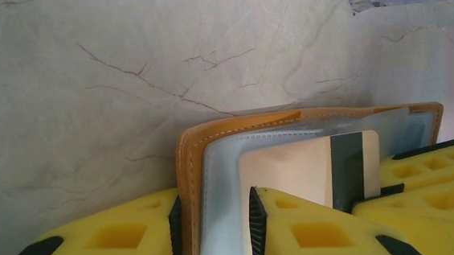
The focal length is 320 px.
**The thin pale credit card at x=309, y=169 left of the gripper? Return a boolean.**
false

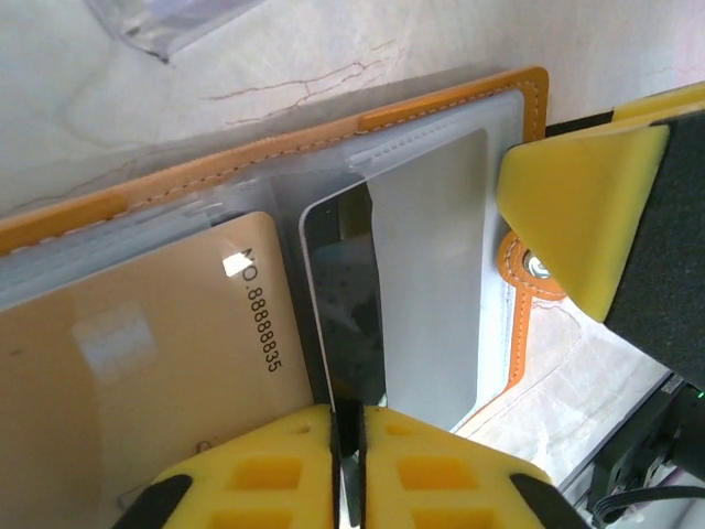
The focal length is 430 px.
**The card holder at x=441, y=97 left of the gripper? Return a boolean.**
false

